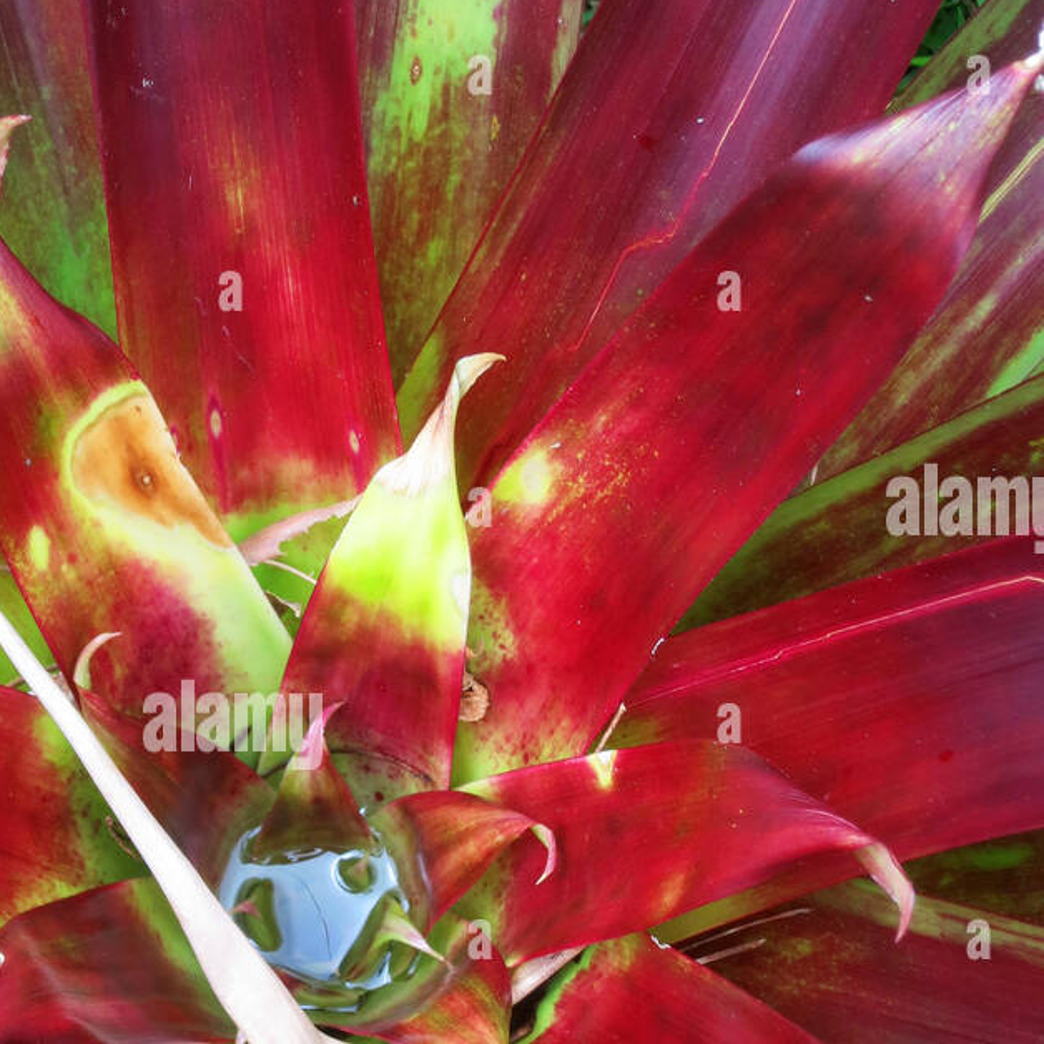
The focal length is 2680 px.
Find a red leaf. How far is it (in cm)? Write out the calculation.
Position in the image: (710, 413)
Opposite edges: (459, 773), (1014, 67)
Span in the image = √((1014 − 459)² + (773 − 67)²) = 898 px
Physical span ≈ 26.0 cm
Distance = focal length × physical span / span in the image = 2680 × 26.0 / 898 = 77.6 cm
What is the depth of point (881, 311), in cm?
75.5
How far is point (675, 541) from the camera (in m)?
0.784
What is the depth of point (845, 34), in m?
0.842
